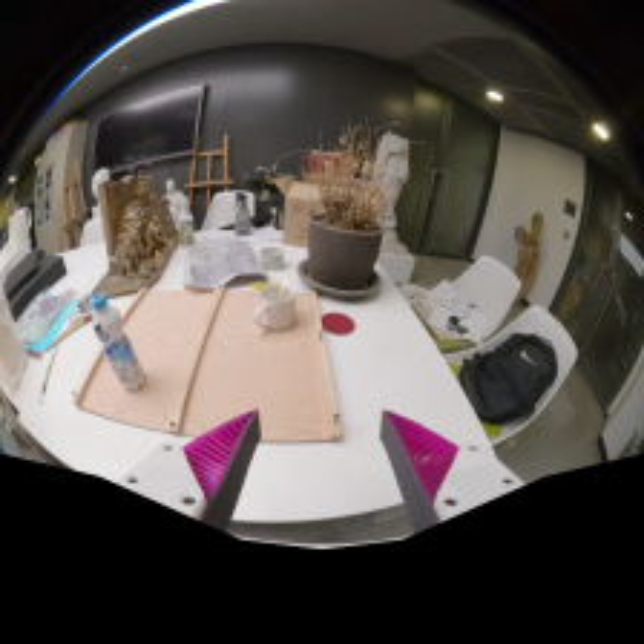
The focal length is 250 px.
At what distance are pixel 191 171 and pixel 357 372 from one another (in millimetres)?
2647

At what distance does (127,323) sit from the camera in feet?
1.733

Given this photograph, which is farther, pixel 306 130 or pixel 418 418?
pixel 306 130

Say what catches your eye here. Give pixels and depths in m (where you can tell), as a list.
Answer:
- potted dry plant (346, 231): 0.640 m
- tan mat (208, 360): 0.487 m
- white cup (277, 300)
- black bag (513, 378): 0.722 m
- white table (323, 478): 0.330 m
- small red coaster (337, 326): 0.637 m

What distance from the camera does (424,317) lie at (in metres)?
1.208

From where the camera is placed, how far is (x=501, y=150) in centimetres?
242.5

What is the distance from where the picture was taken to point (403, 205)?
301.0 cm

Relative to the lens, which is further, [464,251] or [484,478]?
[464,251]

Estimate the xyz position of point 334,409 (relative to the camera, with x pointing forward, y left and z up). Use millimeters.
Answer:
(409, -19, -152)

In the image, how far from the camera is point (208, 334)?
541 millimetres

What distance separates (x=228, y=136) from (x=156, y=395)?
2.566 metres

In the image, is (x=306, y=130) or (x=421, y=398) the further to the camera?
(x=306, y=130)

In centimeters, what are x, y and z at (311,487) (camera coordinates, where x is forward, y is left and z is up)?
(31.7, 1.8, -25.0)

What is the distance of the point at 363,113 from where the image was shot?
194.8 cm

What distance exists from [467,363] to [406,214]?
2763mm

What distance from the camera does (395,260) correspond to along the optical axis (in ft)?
7.750

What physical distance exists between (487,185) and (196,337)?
14.093ft

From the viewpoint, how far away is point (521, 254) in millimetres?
2507
